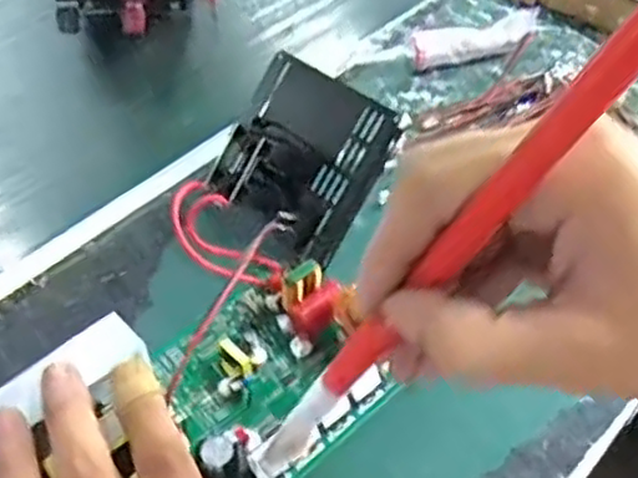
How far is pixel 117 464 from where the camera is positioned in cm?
27.3

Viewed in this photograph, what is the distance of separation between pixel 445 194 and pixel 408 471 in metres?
0.175

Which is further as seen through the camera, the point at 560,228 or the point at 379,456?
the point at 379,456

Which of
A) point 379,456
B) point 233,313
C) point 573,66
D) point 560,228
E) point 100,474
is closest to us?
point 560,228

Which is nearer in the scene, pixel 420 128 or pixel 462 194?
pixel 462 194

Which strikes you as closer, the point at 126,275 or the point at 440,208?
the point at 440,208

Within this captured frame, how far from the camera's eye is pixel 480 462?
332mm

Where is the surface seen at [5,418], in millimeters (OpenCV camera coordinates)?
(-115, 66, 276)

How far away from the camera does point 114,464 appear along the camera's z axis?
0.267 meters

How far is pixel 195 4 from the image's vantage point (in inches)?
24.65

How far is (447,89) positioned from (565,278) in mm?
343

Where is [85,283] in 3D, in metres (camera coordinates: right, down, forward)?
(-0.125, 0.024, 0.403)

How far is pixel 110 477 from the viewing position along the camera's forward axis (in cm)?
26.1

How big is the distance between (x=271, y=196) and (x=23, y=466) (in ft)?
0.635

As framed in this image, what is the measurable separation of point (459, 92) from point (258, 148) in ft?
0.617

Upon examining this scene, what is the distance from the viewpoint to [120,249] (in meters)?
0.417

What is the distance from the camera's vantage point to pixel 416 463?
1.092 feet

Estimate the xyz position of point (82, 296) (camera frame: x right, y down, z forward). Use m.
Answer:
(-0.124, 0.030, 0.398)

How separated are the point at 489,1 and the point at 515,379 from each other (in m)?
0.474

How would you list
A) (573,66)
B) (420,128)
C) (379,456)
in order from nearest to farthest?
(379,456) → (420,128) → (573,66)

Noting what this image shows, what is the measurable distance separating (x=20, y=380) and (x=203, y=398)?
8.6 cm

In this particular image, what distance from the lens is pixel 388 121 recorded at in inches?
15.41

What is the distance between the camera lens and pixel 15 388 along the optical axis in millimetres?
294
